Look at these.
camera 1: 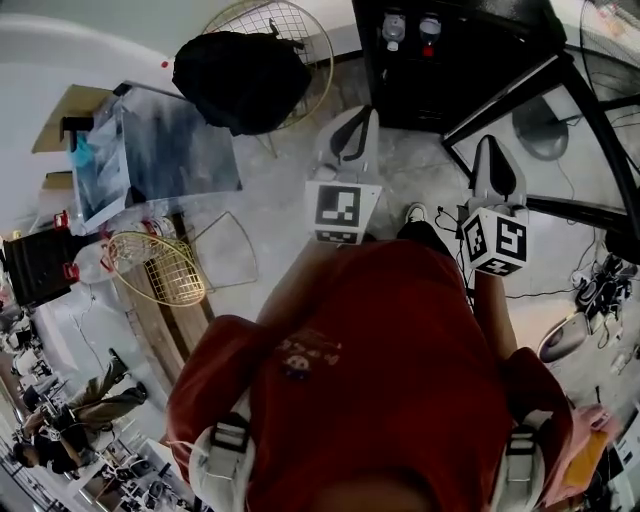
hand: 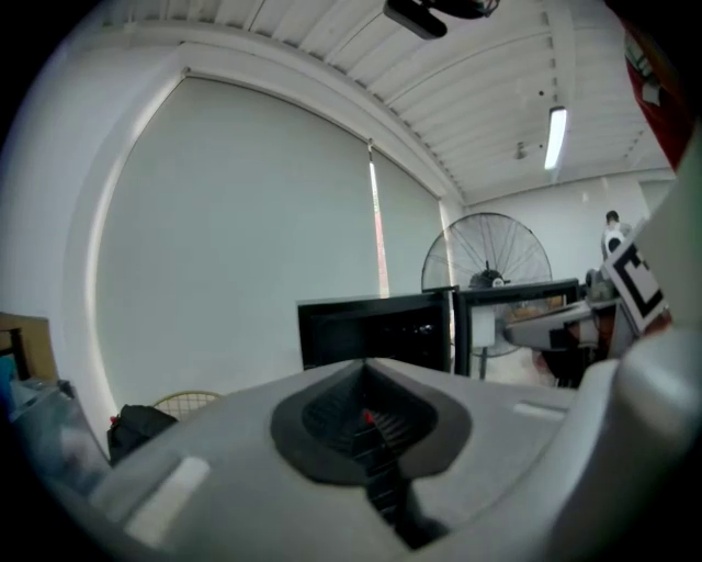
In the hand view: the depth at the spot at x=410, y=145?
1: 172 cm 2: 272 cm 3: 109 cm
1
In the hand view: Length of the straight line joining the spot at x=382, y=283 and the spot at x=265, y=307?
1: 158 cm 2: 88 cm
2
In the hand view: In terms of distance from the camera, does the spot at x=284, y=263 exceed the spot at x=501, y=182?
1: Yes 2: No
2
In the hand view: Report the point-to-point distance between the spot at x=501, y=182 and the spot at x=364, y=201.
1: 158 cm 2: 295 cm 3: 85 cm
2
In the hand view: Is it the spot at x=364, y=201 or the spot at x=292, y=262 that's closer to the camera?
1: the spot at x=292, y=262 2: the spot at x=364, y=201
1
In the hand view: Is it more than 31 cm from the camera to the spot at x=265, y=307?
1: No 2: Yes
2
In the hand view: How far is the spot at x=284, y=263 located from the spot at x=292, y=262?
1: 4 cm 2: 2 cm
1
